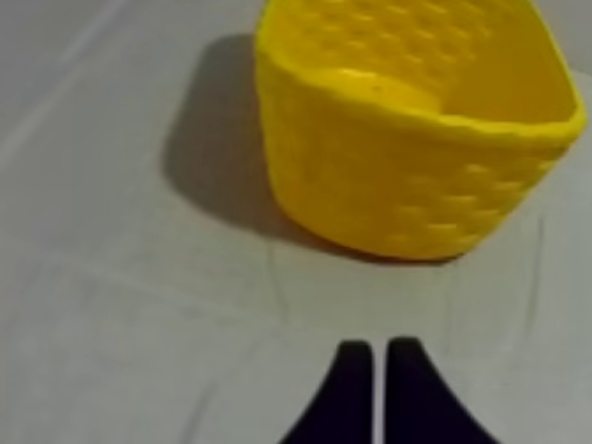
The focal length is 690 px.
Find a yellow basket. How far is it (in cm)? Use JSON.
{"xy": [402, 157], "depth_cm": 33.9}
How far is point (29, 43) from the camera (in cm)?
48.1
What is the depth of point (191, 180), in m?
0.417
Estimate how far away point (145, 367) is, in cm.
31.2
